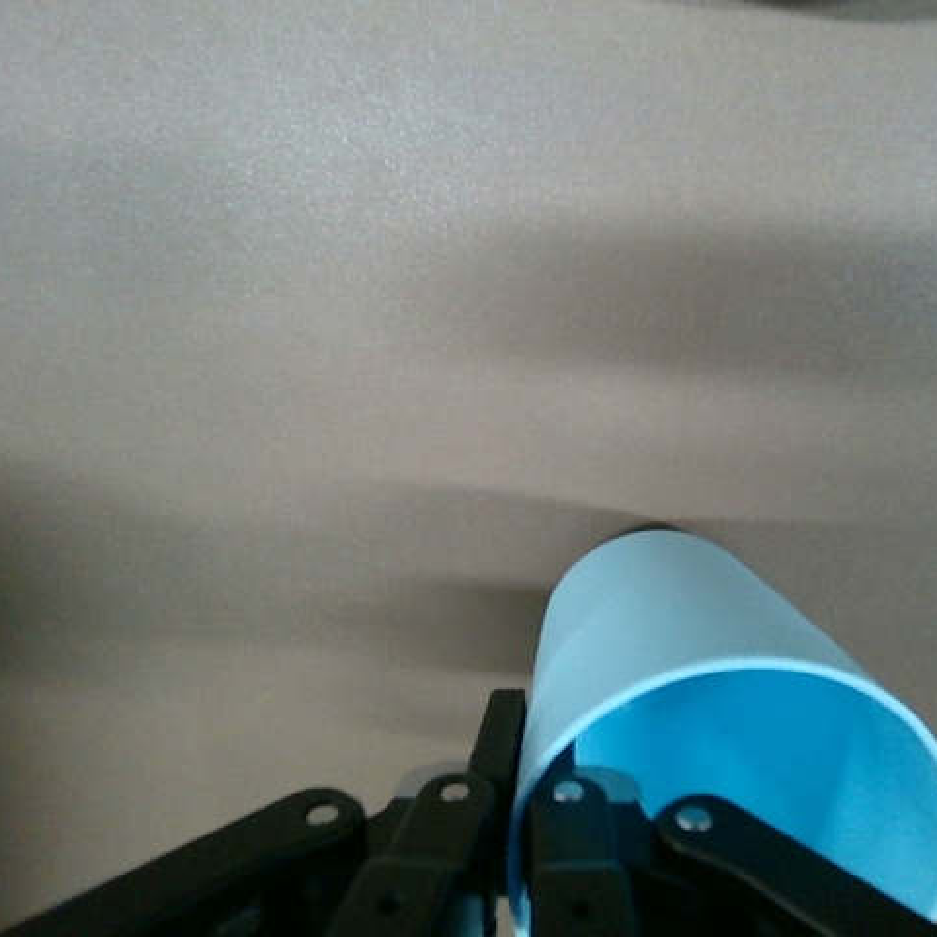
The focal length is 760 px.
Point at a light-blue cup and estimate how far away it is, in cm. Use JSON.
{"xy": [795, 717], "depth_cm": 17.5}
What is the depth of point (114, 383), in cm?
19.0
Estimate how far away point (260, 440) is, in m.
0.194
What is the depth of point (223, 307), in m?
0.183
